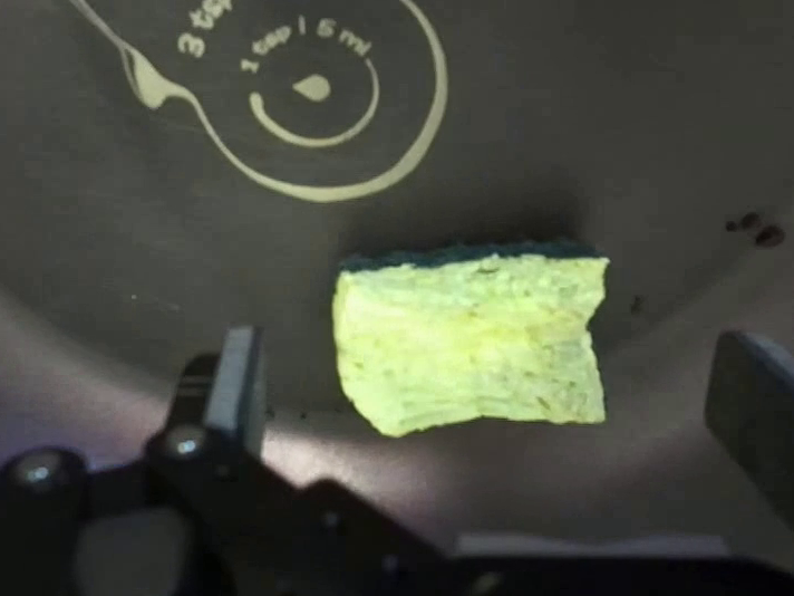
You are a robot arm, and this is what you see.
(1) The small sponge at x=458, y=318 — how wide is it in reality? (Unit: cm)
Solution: 5.9 centimetres
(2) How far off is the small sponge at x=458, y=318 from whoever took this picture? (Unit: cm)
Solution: 19.1 centimetres
